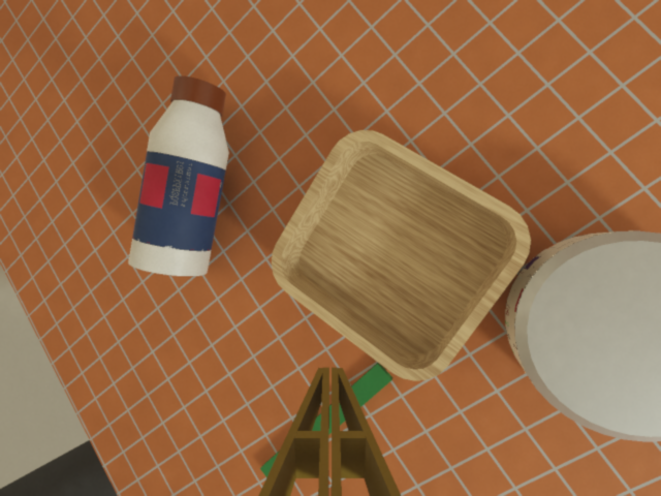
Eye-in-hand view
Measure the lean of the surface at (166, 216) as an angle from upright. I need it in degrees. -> 65
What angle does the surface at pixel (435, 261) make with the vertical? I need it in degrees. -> 90
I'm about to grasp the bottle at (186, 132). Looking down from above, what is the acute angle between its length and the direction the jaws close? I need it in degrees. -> 78
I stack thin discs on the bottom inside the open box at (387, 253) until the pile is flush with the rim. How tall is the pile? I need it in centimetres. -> 2.6
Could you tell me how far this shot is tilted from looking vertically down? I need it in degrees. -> 18
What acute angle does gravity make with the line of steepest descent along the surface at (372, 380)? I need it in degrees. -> 90
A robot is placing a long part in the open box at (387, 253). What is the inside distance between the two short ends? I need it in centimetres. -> 9.4
